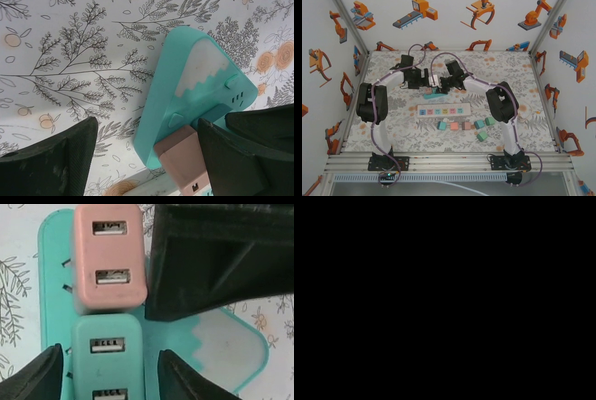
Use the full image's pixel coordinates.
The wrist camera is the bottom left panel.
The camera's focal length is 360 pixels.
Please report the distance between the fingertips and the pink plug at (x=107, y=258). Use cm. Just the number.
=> 4.3
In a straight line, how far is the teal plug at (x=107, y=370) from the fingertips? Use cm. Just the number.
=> 2.3
